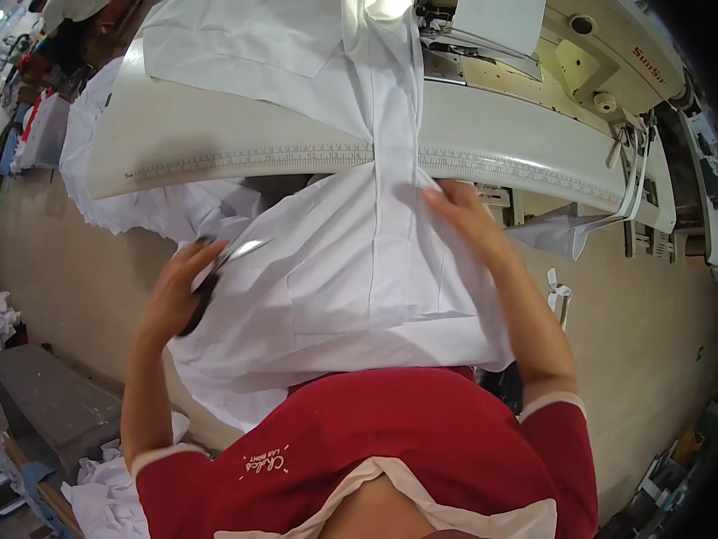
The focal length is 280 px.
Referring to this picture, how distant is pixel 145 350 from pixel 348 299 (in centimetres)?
25.9

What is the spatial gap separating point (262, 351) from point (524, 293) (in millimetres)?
357

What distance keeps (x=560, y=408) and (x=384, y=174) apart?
34.2cm

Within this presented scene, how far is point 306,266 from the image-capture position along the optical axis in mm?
365

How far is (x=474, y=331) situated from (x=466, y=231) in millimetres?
147

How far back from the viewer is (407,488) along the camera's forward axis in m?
0.151

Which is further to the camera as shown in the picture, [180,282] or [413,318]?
[413,318]

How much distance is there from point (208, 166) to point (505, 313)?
422mm

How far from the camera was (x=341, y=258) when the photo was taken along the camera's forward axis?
1.191 ft

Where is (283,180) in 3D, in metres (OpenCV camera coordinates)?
(-0.189, -0.230, 0.667)

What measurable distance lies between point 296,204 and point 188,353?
1.171 ft

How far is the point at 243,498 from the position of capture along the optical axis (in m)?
0.147

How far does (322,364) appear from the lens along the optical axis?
1.014ft

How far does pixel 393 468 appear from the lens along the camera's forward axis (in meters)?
0.167

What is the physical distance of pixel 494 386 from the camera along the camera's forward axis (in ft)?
1.751

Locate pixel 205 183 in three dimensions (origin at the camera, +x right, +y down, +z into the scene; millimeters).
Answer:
(-370, -216, 583)

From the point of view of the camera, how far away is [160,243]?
1.040 metres

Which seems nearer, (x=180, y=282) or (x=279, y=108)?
(x=180, y=282)

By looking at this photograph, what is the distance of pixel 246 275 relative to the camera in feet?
1.292

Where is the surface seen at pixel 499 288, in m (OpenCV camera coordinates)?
(0.172, 0.021, 0.307)
